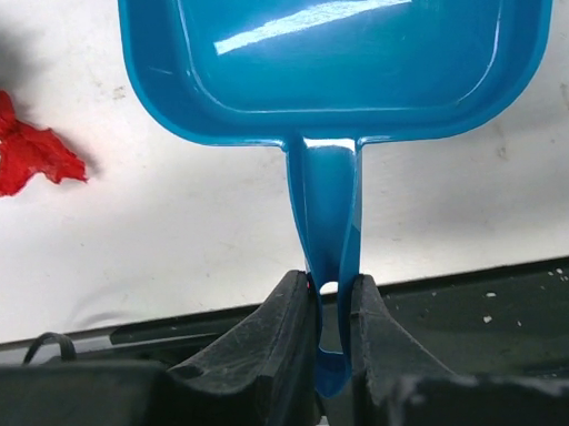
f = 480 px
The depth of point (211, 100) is 156 millimetres.
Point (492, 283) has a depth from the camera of 242 millimetres.
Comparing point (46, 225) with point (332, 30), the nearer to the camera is point (332, 30).
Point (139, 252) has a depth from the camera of 313 millimetres.
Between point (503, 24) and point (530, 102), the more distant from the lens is point (530, 102).
